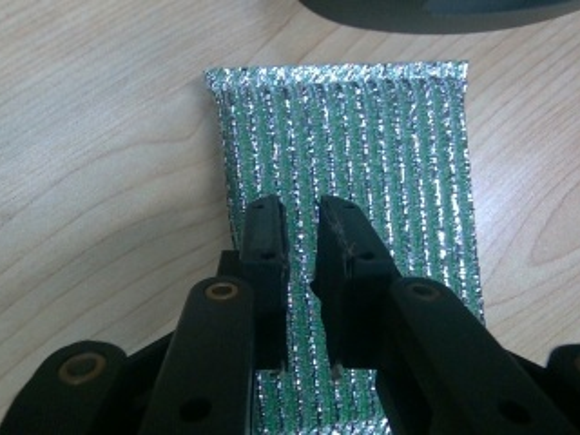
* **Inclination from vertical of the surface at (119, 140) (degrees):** 90
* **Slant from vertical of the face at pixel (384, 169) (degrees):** 87
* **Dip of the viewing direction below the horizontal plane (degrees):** 79
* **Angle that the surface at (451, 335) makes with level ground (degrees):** 66
